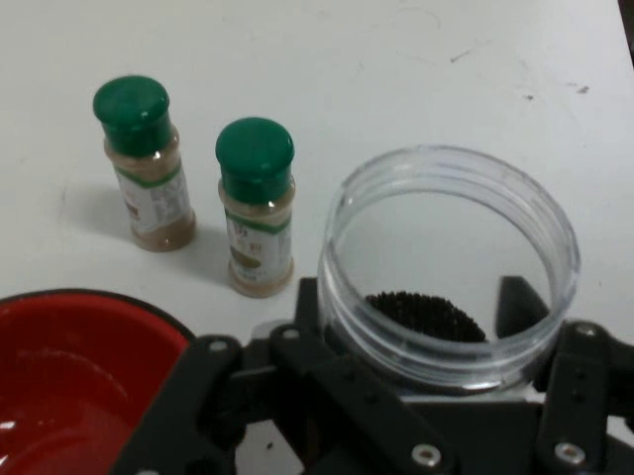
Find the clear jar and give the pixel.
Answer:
(451, 266)

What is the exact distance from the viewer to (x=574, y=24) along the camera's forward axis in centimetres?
53.8

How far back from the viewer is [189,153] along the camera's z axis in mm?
419

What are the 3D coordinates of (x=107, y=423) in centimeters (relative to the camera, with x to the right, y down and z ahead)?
(-9.9, 8.8, 28.6)

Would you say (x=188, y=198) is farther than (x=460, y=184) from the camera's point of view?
Yes

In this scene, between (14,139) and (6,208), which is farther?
(14,139)

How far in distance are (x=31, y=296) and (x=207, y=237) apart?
0.121 metres

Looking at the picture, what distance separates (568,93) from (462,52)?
9.2cm

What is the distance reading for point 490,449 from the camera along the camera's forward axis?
4.12 inches

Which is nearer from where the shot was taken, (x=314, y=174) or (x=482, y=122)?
(x=314, y=174)

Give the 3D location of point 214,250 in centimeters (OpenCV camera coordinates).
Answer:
(-6.3, 0.9, 36.4)

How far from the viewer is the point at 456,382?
0.464 ft

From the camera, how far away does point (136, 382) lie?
279 mm

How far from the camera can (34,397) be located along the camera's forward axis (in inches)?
11.15

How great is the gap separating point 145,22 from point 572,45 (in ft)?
1.203

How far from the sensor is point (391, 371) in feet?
0.475

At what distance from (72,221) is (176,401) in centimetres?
29.1

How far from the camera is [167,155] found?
12.32 inches
